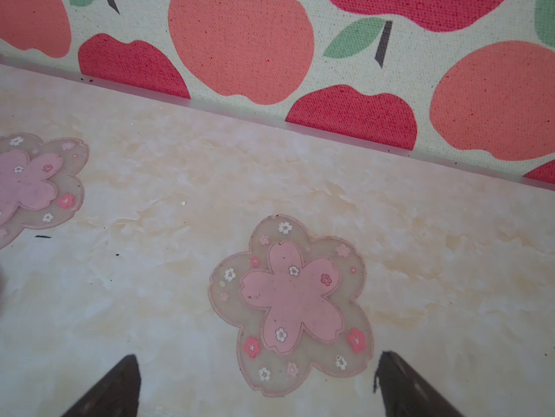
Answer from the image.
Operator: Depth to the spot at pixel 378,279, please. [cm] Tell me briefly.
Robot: It's roughly 28.5cm from the lens.
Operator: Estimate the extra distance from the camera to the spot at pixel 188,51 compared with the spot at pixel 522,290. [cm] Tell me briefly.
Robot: I'd say 8.7cm.
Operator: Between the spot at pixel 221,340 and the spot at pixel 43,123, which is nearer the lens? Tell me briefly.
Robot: Should be the spot at pixel 221,340.
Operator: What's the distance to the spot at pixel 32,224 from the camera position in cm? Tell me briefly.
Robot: The spot at pixel 32,224 sits about 26.3cm away.
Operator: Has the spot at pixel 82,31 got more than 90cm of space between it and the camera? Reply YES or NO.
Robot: NO
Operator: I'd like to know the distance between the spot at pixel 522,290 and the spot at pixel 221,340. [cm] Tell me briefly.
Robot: Best guess: 30.7cm.
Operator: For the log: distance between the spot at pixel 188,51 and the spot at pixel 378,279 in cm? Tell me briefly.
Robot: That's roughly 37.0cm.
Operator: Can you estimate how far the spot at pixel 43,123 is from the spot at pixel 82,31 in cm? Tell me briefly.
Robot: It's about 15.0cm.
